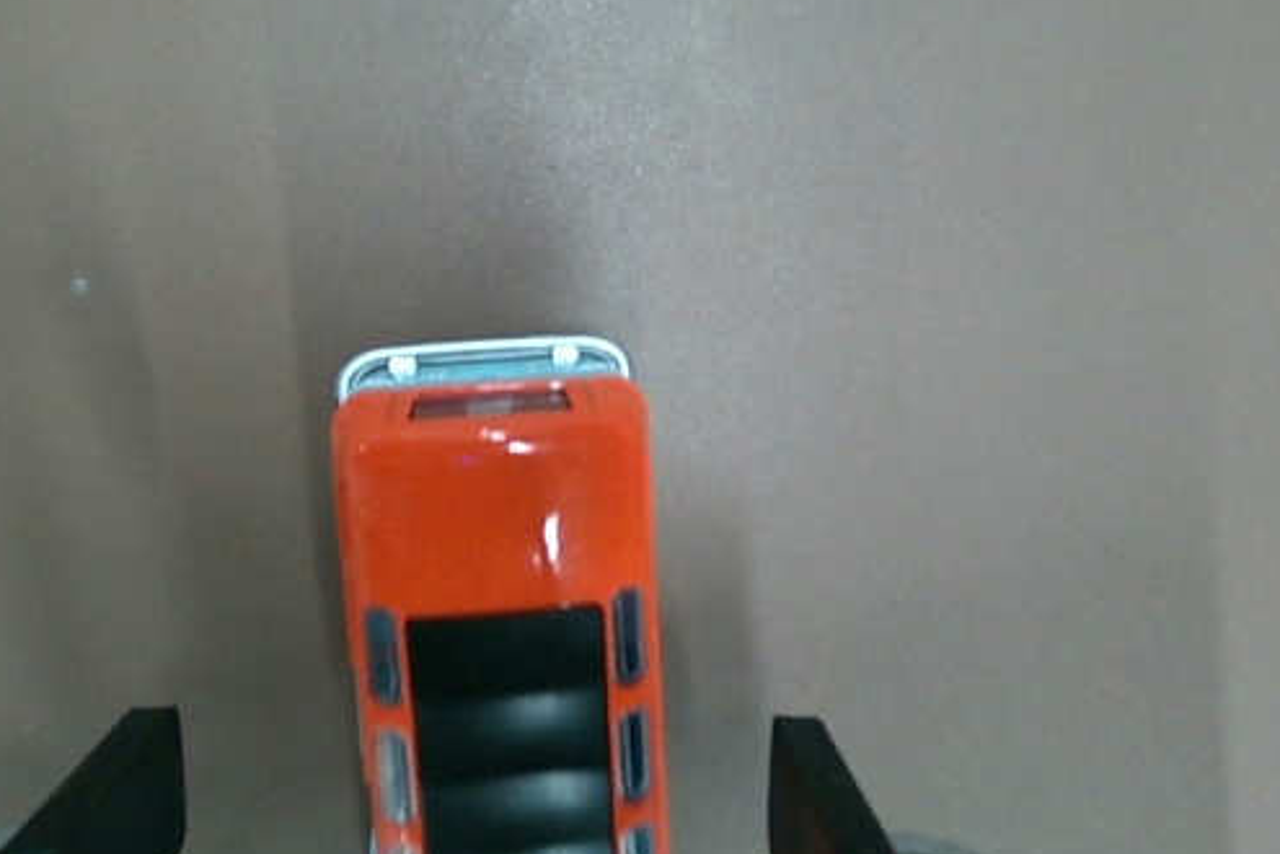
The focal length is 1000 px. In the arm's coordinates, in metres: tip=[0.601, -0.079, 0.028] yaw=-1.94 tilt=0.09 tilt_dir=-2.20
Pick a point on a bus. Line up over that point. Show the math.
Bus: pixel (502, 712)
Spot straight below the gripper: (486, 741)
Gap right in the image ≈ 0.003 m
Gap up in the image ≈ 0.015 m
Image right, in the arm's axes = (cos(yaw), sin(yaw)) = (cos(-1.94), sin(-1.94)) = (-0.361, -0.933)
Image up, in the arm's axes = (-sin(yaw), cos(yaw)) = (0.933, -0.361)
Move = gap right × image right + gap up × image up = 0.003 × (-0.361, -0.933) + 0.015 × (0.933, -0.361) = (0.013, -0.008) m
Target = tip + move = (0.601, -0.079) + (0.013, -0.008) = (0.614, -0.087) m
Length of the move = √(0.013² + (-0.008)²) = 0.015 m
Already lined up (within 0.02 m)? 0.015 < 0.02, so yes
